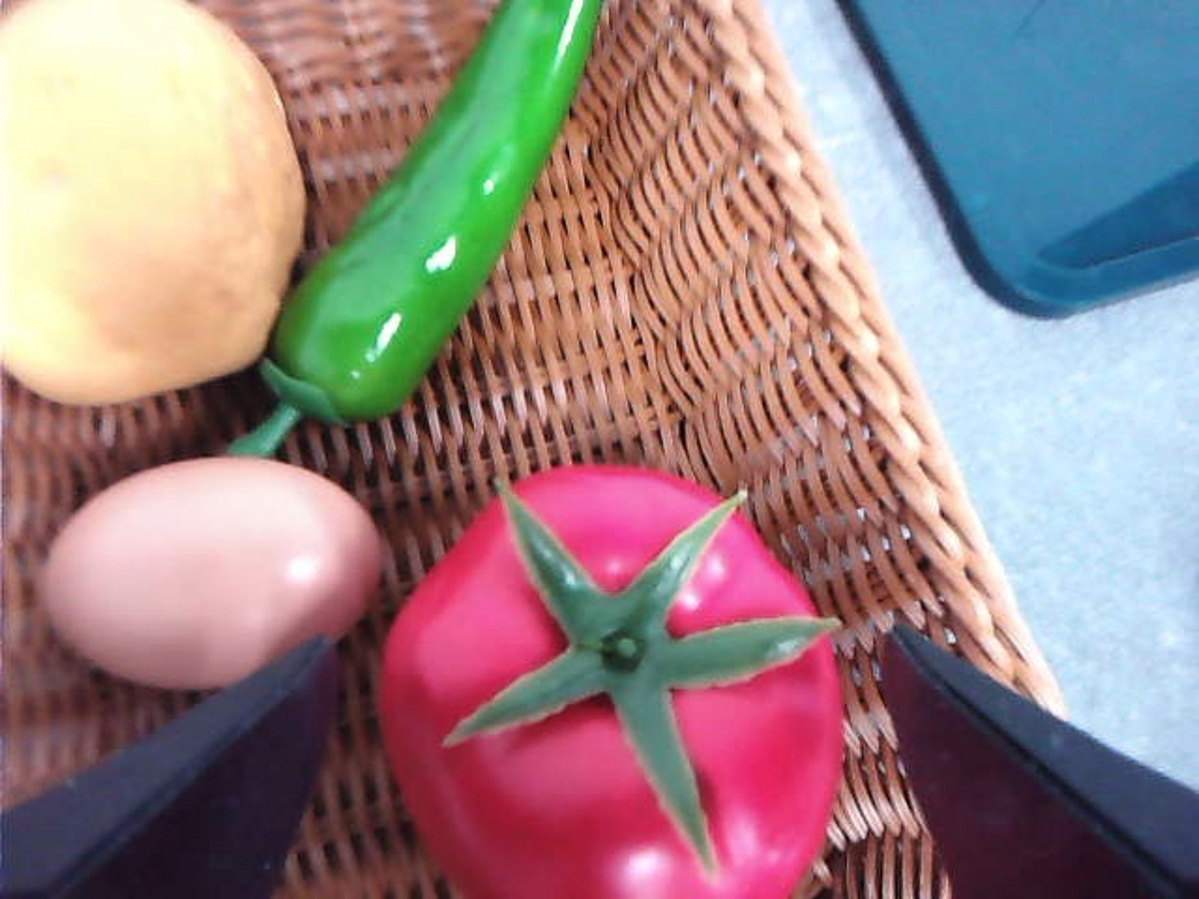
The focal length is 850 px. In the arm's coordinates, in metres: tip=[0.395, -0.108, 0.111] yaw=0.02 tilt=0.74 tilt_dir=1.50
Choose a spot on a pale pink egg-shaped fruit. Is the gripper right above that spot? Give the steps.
Pale pink egg-shaped fruit: at (201, 566)
Where the gripper would land: (618, 658)
Offset right in the picture ≈ -0.073 m
Offset up in the picture ≈ 0.020 m
Picture right, in the arm's axes = (cos(yaw), sin(yaw)) = (cos(0.02), sin(0.02)) = (1.000, 0.020)
Picture up, in the arm's axes = (-sin(yaw), cos(yaw)) = (-0.020, 1.000)
Move = offset right × picture right + offset up × picture up = -0.073 × (1.000, 0.020) + 0.020 × (-0.020, 1.000) = (-0.073, 0.019) m
Goal = tip + move = (0.395, -0.108) + (-0.073, 0.019) = (0.322, -0.089) m
Distance to move = √((-0.073)² + 0.019²) = 0.075 m
Lined up (within 0.02 m)? 0.075 ≥ 0.02, so no
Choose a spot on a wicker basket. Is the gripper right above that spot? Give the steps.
Wicker basket: at (680, 317)
Where the gripper would land: (618, 658)
Offset right in the picture ≈ 0.020 m
Offset up in the picture ≈ 0.090 m
Picture right, in the arm's axes = (cos(yaw), sin(yaw)) = (cos(0.02), sin(0.02)) = (1.000, 0.020)
Picture up, in the arm's axes = (-sin(yaw), cos(yaw)) = (-0.020, 1.000)
Move = offset right × picture right + offset up × picture up = 0.020 × (1.000, 0.020) + 0.090 × (-0.020, 1.000) = (0.018, 0.090) m
Goal = tip + move = (0.395, -0.108) + (0.018, 0.090) = (0.413, -0.018) m
Distance to move = √(0.018² + 0.090²) = 0.092 m
Lined up (within 0.02 m)? 0.092 ≥ 0.02, so no
